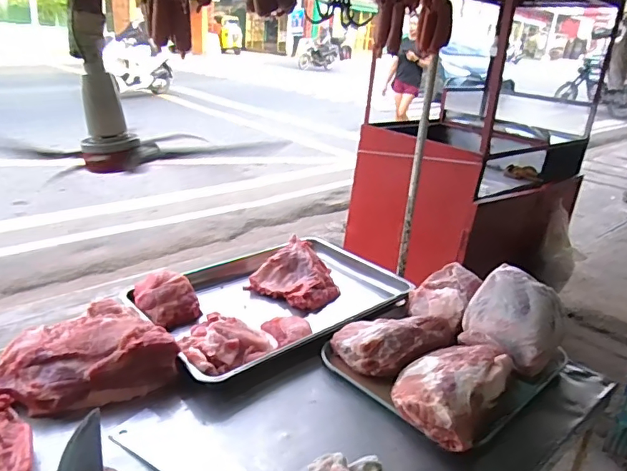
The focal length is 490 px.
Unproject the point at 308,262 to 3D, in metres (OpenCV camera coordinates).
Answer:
(-0.013, 0.068, 1.213)

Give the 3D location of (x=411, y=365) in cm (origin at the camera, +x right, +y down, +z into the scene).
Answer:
(17.2, 22.9, 85.7)

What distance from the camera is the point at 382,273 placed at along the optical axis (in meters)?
1.25

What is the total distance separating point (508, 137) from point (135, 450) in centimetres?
200.0

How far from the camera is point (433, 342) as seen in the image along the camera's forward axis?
0.92m

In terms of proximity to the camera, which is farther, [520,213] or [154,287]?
[520,213]

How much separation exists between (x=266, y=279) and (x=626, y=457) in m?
1.45

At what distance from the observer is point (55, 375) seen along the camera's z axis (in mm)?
768

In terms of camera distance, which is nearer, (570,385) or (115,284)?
(570,385)

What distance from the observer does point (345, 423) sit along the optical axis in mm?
807

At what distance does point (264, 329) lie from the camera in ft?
3.24

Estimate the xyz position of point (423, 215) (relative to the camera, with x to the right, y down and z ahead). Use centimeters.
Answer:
(43.0, -7.6, 189.7)

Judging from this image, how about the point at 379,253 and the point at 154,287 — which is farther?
the point at 379,253

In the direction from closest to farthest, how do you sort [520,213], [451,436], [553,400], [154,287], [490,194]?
1. [451,436]
2. [553,400]
3. [154,287]
4. [490,194]
5. [520,213]

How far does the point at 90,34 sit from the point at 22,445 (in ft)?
1.85

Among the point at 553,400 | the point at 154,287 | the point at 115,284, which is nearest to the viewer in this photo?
the point at 553,400

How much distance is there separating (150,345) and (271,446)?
26.4cm

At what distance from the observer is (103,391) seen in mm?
783

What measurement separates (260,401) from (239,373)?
6.1 cm

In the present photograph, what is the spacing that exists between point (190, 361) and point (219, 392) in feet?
0.27

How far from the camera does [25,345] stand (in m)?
0.81

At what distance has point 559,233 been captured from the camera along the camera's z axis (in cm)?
212.6

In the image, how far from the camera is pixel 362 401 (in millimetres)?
840
